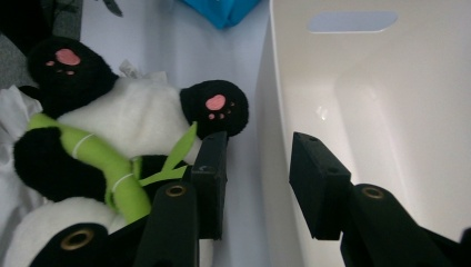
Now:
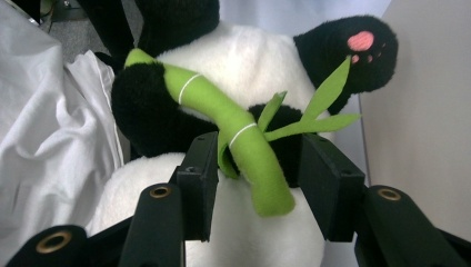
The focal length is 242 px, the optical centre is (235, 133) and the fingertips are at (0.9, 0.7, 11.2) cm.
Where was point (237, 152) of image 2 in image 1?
[116, 197]
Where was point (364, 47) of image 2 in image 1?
[217, 107]
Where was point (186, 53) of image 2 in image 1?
[84, 114]
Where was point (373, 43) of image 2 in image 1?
[225, 104]
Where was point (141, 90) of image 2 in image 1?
[39, 152]
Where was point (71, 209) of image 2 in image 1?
out of view
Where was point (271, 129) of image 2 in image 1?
[143, 177]
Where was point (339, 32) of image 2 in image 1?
[200, 95]
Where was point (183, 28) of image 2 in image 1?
[76, 97]
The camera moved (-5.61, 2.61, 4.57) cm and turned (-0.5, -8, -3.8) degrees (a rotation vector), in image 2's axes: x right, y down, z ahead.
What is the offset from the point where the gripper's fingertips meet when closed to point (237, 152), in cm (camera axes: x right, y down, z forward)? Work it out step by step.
In image 1: (116, 197)
Lens distortion: small
Corrected for the turn = (116, 197) rotated by (0.5, 8, 3.8) degrees = (152, 185)
Parallax in x = 152 − 237 = -85 px
Pixels from centre = 152 − 235 = -83 px
Depth = (focal length × move right − pixels from centre × move ahead) / parallax = (242 × (-5.61) − (-83) × 4.57) / (-85) = (-1357.62 − (-379.31)) / (-85) = -978.31 / (-85) = 11.5 cm
Right of the camera = (x − centre x) × depth / focal length = (237 − 235) × 11.5 / 242 = 0.1 cm
Down from the camera = (y − centre y) × depth / focal length = (152 − 133) × 11.5 / 242 = 0.9 cm
Offset = (right, down, depth) − fingertips = (0.1, 0.9, 11.5) − (0.9, 0.7, 11.2) = (-0.8, 0.2, 0.3) cm
Between the fingers? yes
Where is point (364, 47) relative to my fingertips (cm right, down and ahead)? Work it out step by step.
In image 1: (217, 107)
Lens distortion: small
Corrected for the turn = (217, 107) rotated by (0.5, 8, 3.8) degrees = (253, 105)
Parallax in x = 253 − 364 = -111 px
Pixels from centre = 253 − 235 = 18 px
Depth = (focal length × move right − pixels from centre × move ahead) / parallax = (242 × (-5.61) − 18 × 4.57) / (-111) = (-1357.62 − 82.26) / (-111) = -1439.88 / (-111) = 13.0 cm
Right of the camera = (x − centre x) × depth / focal length = (364 − 235) × 13.0 / 242 = 6.9 cm
Down from the camera = (y − centre y) × depth / focal length = (47 − 133) × 13.0 / 242 = -4.6 cm
Offset = (right, down, depth) − fingertips = (6.9, -4.6, 13.0) − (0.9, 0.7, 11.2) = (6.0, -5.3, 1.8) cm
Between the fingers? no
